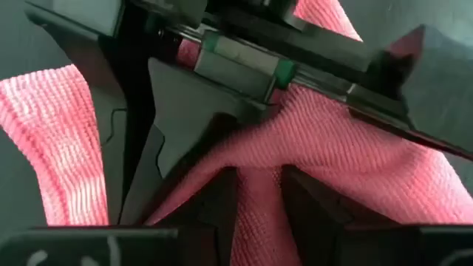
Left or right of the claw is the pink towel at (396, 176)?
Right
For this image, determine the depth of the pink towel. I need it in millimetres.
99 mm
